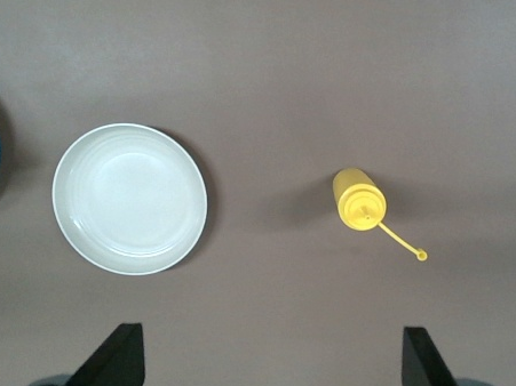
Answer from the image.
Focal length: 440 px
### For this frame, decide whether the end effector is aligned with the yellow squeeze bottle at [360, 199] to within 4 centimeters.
No

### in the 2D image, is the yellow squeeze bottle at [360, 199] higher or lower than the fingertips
Higher

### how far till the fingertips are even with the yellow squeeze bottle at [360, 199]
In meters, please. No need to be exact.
0.27 meters

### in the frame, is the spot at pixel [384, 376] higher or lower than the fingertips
Lower

